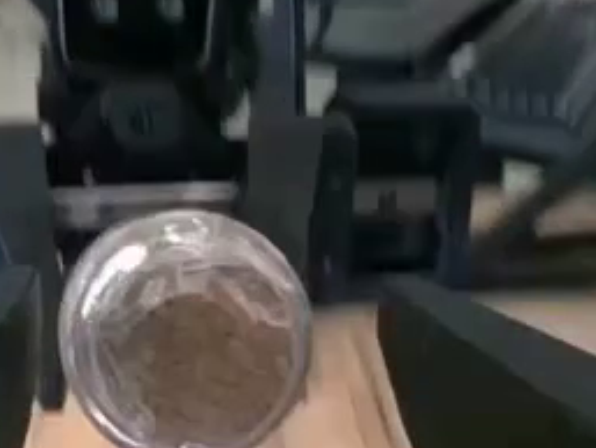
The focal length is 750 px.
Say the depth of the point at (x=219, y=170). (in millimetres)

209

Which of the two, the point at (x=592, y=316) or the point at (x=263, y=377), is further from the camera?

point at (x=592, y=316)

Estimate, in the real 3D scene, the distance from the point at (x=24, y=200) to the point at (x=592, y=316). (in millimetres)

605

